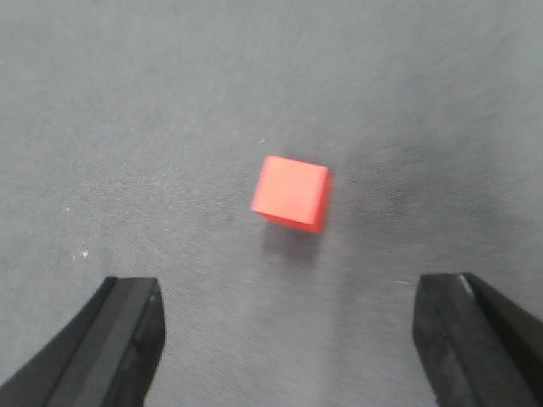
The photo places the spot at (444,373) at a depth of 95 mm.
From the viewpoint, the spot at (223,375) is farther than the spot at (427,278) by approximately 179 mm.
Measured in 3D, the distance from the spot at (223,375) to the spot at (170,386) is 33 mm.
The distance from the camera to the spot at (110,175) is 336 mm.
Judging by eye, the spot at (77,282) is 324 mm from the camera.
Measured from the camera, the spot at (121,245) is 323 mm away.
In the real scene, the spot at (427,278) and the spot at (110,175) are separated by 270 mm, point to point.
